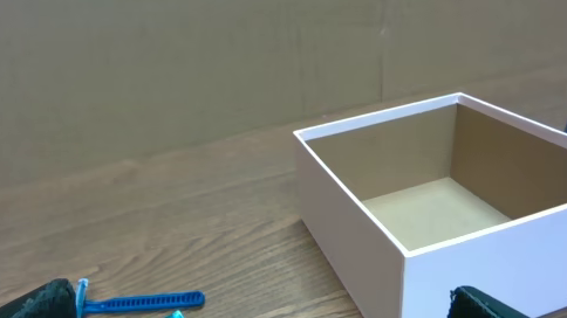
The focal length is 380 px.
Relative to the spot at pixel column 226, row 199, the spot at pixel column 218, row 64 is further back by 4.5 inches.
The spot at pixel column 102, row 139 has a depth from the camera of 22.4 inches.
In this image, the depth of the spot at pixel column 73, row 239 is roughly 16.5 inches.
